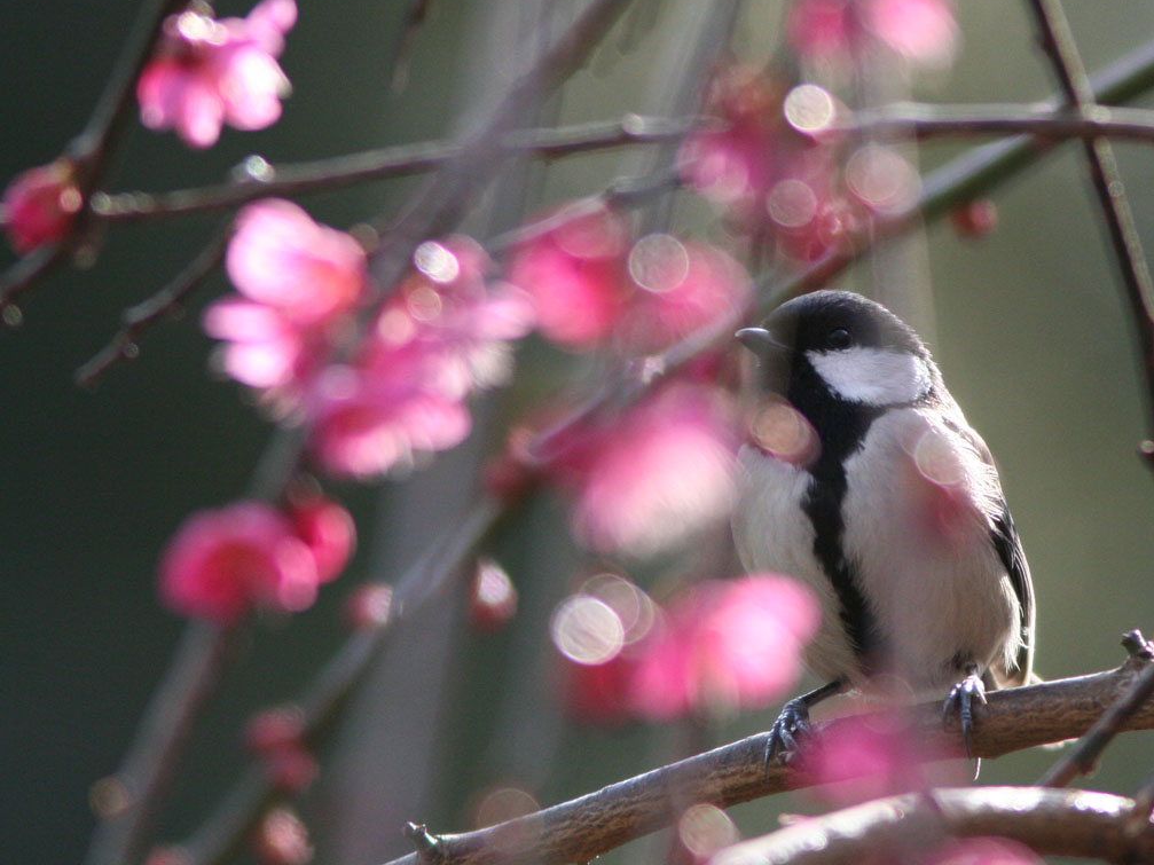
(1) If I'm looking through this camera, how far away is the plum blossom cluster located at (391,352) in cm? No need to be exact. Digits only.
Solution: 41
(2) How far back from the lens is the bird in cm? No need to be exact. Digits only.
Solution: 49
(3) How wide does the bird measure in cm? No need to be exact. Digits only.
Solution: 6
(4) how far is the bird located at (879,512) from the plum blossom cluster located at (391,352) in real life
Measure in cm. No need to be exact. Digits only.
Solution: 13
